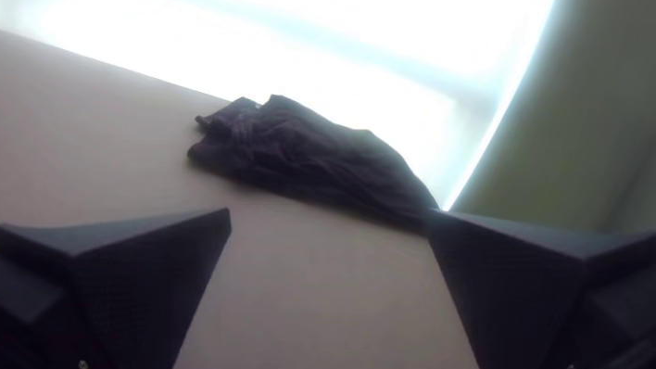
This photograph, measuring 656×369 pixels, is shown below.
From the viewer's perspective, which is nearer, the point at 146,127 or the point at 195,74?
the point at 146,127

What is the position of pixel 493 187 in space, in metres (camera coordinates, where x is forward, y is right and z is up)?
(0.820, 0.467, -0.023)

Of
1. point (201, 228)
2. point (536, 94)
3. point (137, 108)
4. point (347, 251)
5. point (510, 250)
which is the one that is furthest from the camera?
point (536, 94)

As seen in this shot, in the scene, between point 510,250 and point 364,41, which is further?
point 364,41

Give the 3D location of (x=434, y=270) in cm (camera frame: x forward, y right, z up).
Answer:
(33.4, 11.7, -9.9)

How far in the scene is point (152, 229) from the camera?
0.065m

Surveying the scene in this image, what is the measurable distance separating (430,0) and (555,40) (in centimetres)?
37.9

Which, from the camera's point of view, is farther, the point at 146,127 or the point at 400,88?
the point at 400,88

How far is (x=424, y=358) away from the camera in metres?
0.227

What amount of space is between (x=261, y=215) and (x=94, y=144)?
0.679 ft

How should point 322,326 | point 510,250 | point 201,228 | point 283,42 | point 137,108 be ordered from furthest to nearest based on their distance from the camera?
point 283,42 > point 137,108 > point 322,326 > point 201,228 > point 510,250

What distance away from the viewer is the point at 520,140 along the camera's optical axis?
74.8 cm

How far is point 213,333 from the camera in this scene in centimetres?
18.9

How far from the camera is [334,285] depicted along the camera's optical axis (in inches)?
10.67

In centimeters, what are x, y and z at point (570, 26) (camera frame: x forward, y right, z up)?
(58.3, 65.1, 38.8)

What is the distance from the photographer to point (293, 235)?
12.09 inches

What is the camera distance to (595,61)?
64.1cm

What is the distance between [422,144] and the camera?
2.429 ft

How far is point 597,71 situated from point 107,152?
1152mm

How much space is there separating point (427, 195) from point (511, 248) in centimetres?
40.7

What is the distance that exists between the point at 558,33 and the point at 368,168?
66.1 centimetres

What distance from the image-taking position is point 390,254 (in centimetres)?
33.4

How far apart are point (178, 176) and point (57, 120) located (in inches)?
7.16
